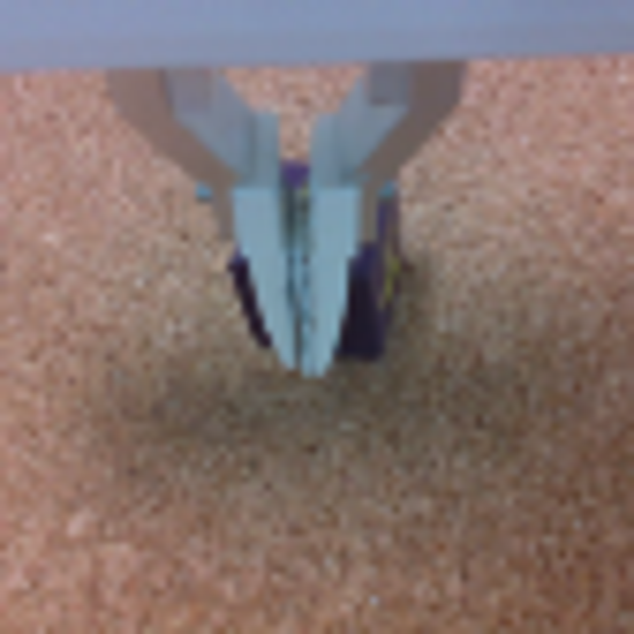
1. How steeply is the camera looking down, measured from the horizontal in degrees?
52°
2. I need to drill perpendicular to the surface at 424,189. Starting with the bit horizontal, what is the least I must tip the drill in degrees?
90°
